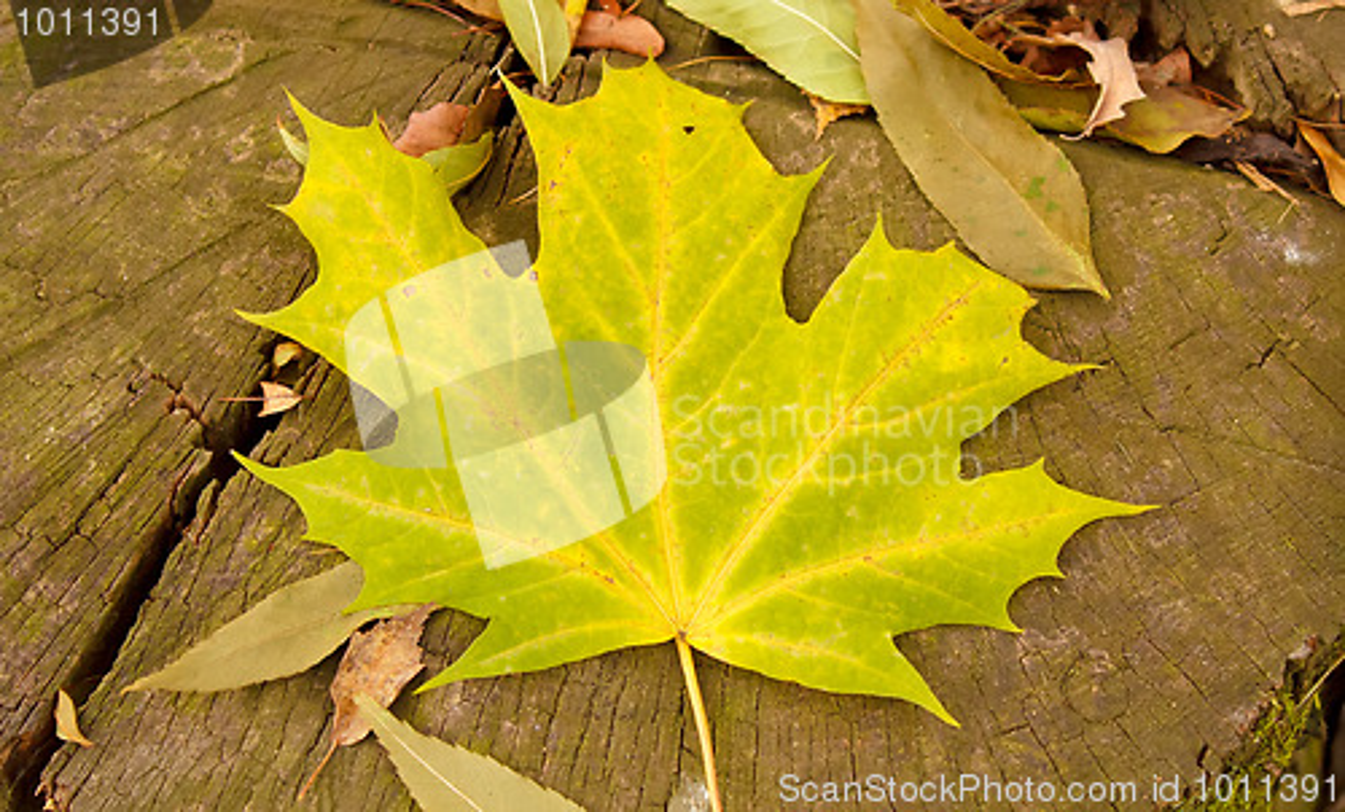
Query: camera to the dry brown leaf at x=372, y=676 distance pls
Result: 24.7 cm
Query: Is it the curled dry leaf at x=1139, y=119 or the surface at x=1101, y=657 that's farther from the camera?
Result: the curled dry leaf at x=1139, y=119
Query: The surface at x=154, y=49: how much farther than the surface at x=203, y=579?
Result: 4.8 cm
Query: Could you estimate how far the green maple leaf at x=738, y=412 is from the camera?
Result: 24.5 cm
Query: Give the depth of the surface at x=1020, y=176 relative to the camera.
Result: 27.1 cm
